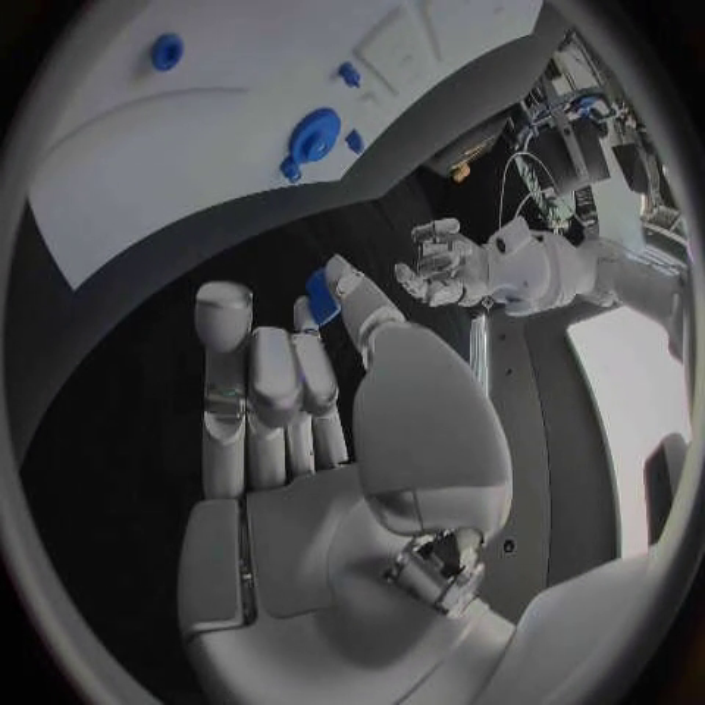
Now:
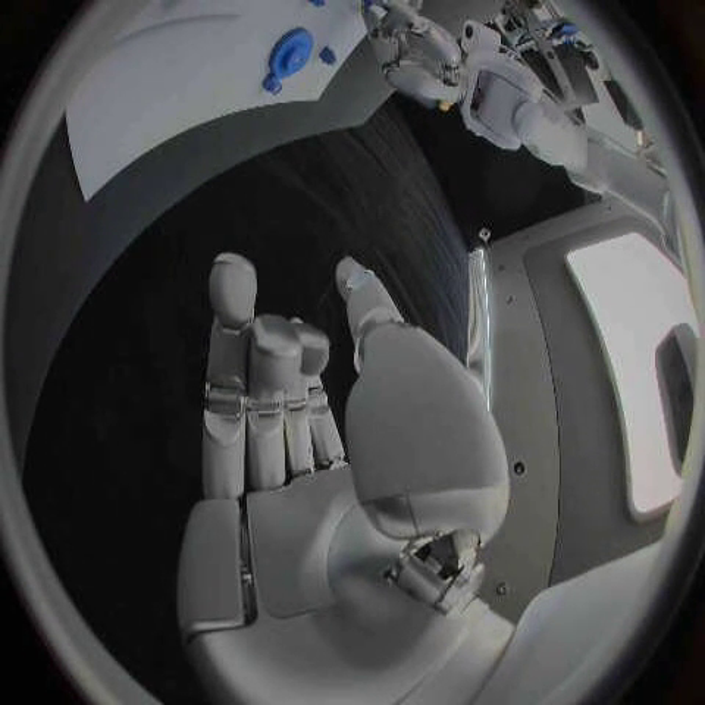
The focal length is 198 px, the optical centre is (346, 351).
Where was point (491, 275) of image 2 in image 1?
[491, 344]
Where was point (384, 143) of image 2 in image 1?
[397, 207]
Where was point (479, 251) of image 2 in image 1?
[481, 319]
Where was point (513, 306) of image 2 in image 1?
[511, 378]
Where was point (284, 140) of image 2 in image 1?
[299, 214]
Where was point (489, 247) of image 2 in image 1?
[491, 316]
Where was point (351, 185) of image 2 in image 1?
[363, 251]
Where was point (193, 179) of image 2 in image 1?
[197, 255]
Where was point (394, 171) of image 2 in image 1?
[405, 237]
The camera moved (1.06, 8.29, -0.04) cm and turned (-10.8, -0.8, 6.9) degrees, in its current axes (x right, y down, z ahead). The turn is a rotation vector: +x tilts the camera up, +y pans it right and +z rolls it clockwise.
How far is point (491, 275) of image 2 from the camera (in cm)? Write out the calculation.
Same point in image 1: (491, 344)
Lens distortion: too large to triangulate
Depth by eye ≈ 203.0 cm
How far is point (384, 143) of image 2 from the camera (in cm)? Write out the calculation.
Same point in image 1: (397, 207)
Lens distortion: too large to triangulate
Depth by eye ≈ 125.0 cm
